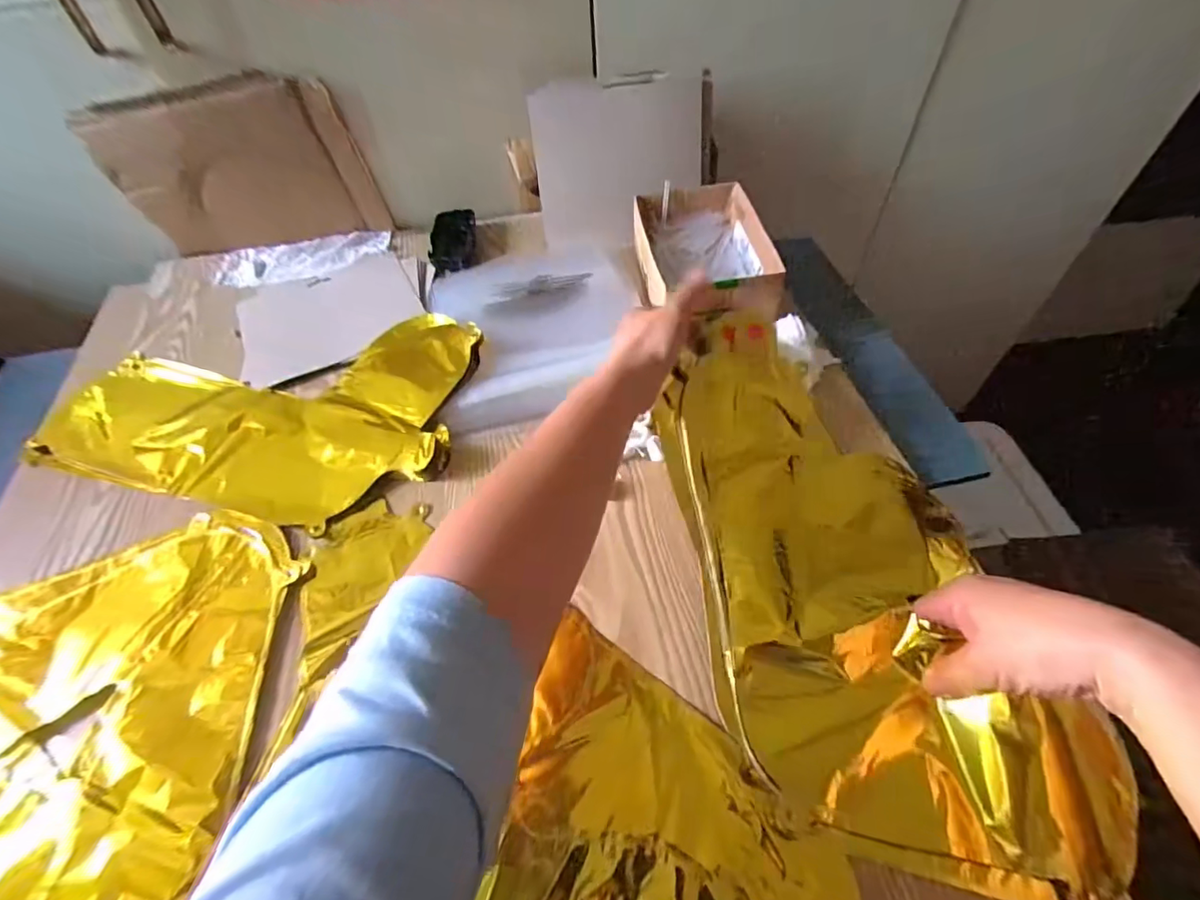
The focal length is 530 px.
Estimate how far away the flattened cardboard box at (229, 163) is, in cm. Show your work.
Endpoints: (68, 120), (393, 228)
Physical size ~ 41.3 cm
Size in pixels = sqrt((393 - 68)**2 + (228 - 120)**2) = 342 px
Depth = focal length * physical size / size in pixels = 530 * 41.3 / 342 = 64.0 cm
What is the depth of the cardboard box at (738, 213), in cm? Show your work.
Endpoints: (634, 251), (778, 251)
Physical size ~ 16.3 cm
Size in pixels = 778 - 634 = 144 px
Depth = focal length * physical size / size in pixels = 530 * 16.3 / 144 = 60.0 cm
